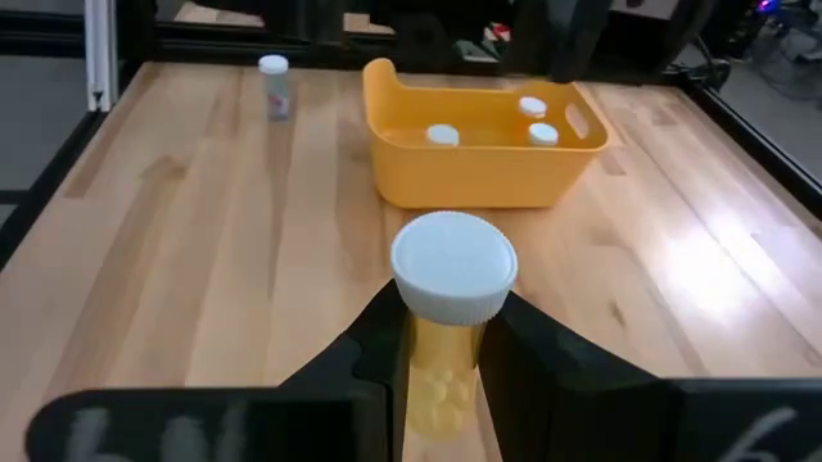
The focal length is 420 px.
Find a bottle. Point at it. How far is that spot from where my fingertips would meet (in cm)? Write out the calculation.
Where the fingertips would meet: pixel (450, 299), depth ≈ 10.9 cm
Bottle: pixel (272, 63), depth ≈ 40.6 cm
Ahead = object depth - fingertip depth = 40.6 - 10.9 = 29.7 cm
Right of the fingertips ≈ -14.3 cm
Down from the fingertips ≈ -17.9 cm
Distance = sqrt(ahead^2 + right^2 + down^2) = sqrt(29.7^2 + (-14.3)^2 + (-17.9)^2) = 37.5 cm
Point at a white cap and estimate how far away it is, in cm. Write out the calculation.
Location: (452, 252)
Opposite edges: (392, 268), (516, 268)
Apparent size = 516 - 392 = 124 px
Real size ≈ 2.4 cm
Depth = focal length * real size / apparent size = 420 * 2.4 / 124 = 8.1 cm
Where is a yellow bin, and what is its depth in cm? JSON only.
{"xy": [492, 172], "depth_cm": 33.3}
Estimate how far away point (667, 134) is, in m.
0.51
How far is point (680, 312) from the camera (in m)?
0.32
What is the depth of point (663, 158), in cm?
46.9
